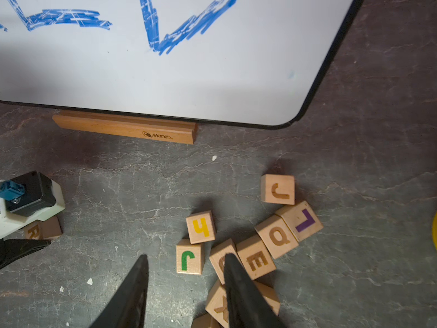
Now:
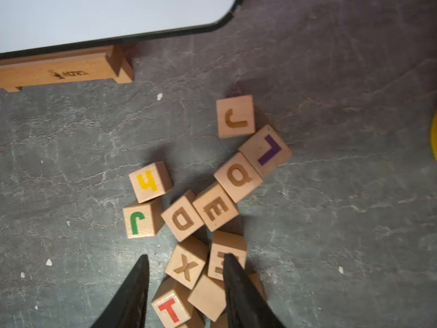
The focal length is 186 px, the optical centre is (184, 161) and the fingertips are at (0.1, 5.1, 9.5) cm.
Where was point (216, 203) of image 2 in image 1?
[258, 256]
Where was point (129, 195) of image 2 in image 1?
[176, 233]
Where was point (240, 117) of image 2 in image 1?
[284, 191]
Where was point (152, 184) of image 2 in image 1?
[205, 230]
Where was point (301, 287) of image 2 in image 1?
out of view
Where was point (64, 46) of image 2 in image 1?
[159, 116]
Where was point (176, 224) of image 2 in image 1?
[221, 267]
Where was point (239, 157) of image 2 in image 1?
[280, 222]
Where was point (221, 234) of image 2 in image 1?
[255, 283]
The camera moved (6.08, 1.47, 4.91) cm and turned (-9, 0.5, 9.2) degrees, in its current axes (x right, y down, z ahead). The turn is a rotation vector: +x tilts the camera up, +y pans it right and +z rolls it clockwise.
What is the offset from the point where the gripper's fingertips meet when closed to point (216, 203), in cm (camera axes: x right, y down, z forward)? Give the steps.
In image 1: (258, 256)
Lens distortion: small
Without the rotation = (258, 256) rotated by (9, -0.5, -9.2) degrees = (263, 210)
Shift in x = 263 - 216 = 47 px
Pixels from centre = 263 - 184 = 79 px
Depth = (focal length · move right - pixels from centre · move ahead) / shift = (186 · 6.08 - 79 · 4.91) / 47 = (1130.88 - 387.89) / 47 = 742.99 / 47 = 15.8 cm
Right of the camera ≈ 2.7 cm
Down from the camera ≈ 3.4 cm
From the fingertips = (right, down, depth) - fingertips = (2.7, 3.4, 15.8) - (0.1, 5.1, 9.5) = (2.6, -1.7, 6.3) cm
Between the fingers? no
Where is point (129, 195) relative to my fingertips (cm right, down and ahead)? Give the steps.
In image 1: (176, 233)
Lens distortion: small
Without the rotation = (176, 233) rotated by (9, -0.5, -9.2) degrees = (184, 202)
Shift in x = 184 - 129 = 55 px
Pixels from centre = 184 - 184 = 0 px
Depth = (focal length · move right - pixels from centre · move ahead) / shift = (186 · 6.08 - 0 · 4.91) / 55 = (1130.88 - 0) / 55 = 1130.88 / 55 = 20.6 cm
Right of the camera ≈ -6.0 cm
Down from the camera ≈ 3.5 cm
From the fingertips = (right, down, depth) - fingertips = (-6.0, 3.5, 20.6) - (0.1, 5.1, 9.5) = (-6.1, -1.6, 11.1) cm
Between the fingers? no
